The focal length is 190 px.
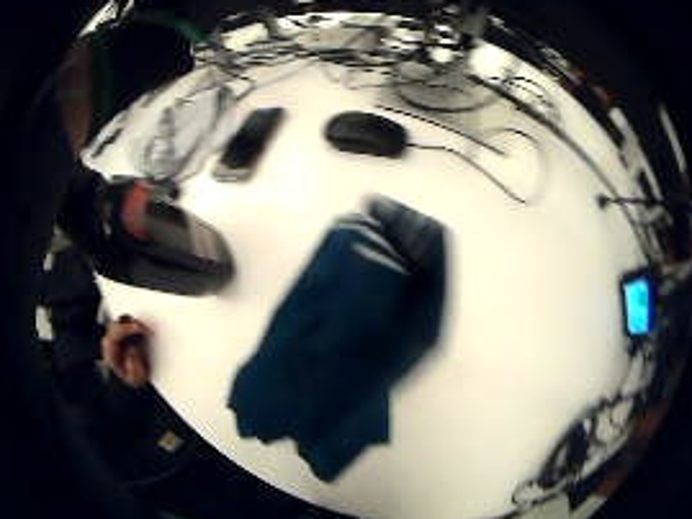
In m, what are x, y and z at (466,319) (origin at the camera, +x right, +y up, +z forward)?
(0.124, -0.061, 0.173)

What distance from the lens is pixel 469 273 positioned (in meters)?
0.18

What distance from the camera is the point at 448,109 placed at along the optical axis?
0.23 meters

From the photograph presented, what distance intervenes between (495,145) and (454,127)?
0.279 ft

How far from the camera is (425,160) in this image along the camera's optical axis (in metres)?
0.21

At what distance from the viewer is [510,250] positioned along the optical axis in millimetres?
194

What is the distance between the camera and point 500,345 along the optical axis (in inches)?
6.67

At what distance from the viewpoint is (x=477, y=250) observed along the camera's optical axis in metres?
0.19

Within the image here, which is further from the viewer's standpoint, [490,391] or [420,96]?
[420,96]

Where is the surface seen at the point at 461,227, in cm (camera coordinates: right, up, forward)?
(12.9, 3.6, 19.5)

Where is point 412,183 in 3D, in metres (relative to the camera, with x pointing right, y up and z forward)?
(0.075, 0.086, 0.204)

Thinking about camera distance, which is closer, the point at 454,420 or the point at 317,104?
the point at 454,420

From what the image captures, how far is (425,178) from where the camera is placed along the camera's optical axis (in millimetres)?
207

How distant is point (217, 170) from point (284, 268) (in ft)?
0.48

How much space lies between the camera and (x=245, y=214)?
18.0 centimetres

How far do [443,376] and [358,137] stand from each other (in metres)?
0.27

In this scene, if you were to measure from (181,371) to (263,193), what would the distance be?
205mm

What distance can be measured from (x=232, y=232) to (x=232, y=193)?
5.0cm

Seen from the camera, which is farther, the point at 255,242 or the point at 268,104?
the point at 268,104

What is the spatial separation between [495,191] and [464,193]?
2.38 inches

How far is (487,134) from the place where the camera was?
0.780ft
